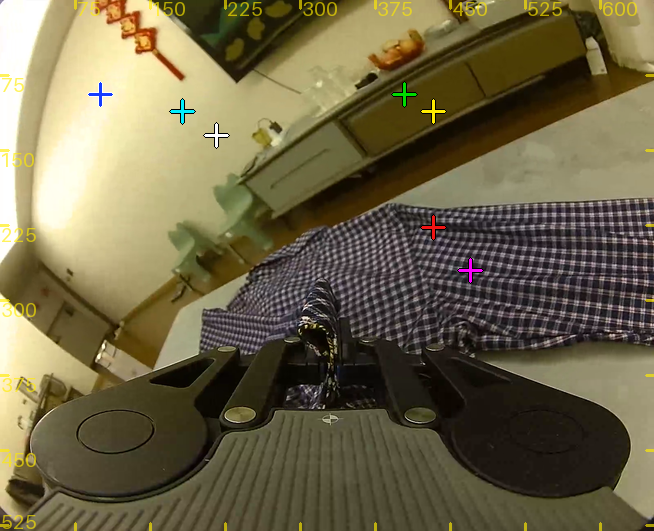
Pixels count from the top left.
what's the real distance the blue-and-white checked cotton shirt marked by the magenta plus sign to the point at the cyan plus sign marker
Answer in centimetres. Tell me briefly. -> approx 187.3cm
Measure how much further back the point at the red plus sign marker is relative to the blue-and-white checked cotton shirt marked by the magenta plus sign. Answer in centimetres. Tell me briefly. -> 6.7cm.
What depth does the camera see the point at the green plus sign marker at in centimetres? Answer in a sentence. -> That's 100.8cm.
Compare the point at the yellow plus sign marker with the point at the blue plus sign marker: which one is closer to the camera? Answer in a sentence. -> The point at the yellow plus sign marker is closest.
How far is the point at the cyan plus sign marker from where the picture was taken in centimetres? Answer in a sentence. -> The point at the cyan plus sign marker sits about 149.3cm away.
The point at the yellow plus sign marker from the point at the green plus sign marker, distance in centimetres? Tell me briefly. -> ~13.4cm
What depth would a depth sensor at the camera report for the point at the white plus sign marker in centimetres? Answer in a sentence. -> The point at the white plus sign marker sits about 162.3cm away.
